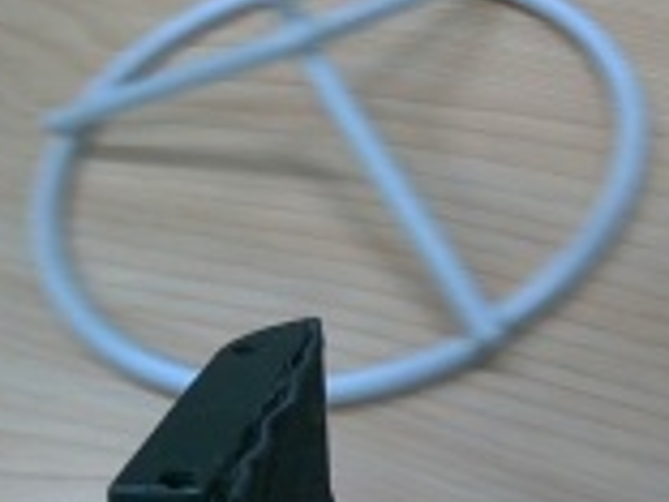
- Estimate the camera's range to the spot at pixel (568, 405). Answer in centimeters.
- 15.9 cm.
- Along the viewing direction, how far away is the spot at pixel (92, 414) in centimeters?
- 18.4 cm.
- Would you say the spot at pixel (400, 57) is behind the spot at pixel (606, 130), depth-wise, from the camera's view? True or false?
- True.
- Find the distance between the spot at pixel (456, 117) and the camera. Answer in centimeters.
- 21.4 cm.
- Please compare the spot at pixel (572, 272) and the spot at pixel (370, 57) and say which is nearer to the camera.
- The spot at pixel (572, 272).
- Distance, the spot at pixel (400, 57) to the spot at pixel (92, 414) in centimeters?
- 11.1 cm.
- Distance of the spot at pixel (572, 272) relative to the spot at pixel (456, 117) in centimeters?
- 5.6 cm.
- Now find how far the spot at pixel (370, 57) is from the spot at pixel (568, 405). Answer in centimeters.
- 11.1 cm.
